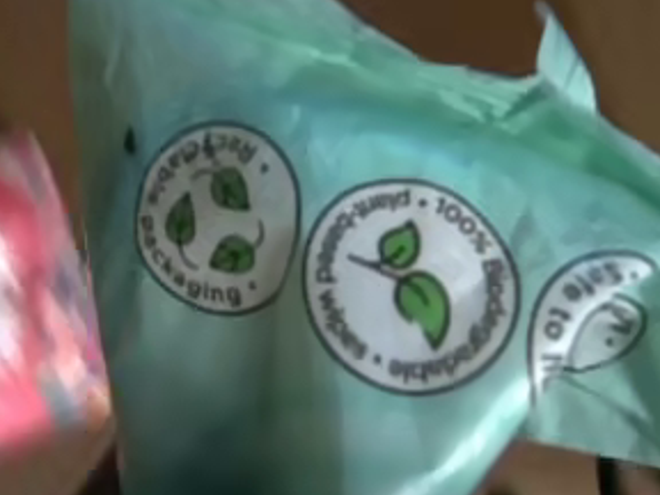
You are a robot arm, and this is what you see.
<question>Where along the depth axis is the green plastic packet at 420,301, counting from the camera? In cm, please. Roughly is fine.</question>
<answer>7 cm</answer>
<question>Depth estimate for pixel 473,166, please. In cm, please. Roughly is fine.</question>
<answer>7 cm</answer>
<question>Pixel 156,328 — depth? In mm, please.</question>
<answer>70 mm</answer>
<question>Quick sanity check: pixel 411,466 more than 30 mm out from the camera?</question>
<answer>Yes</answer>
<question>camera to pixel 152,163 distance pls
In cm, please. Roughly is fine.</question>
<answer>7 cm</answer>
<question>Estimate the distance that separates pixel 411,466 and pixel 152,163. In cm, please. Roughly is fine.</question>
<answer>4 cm</answer>
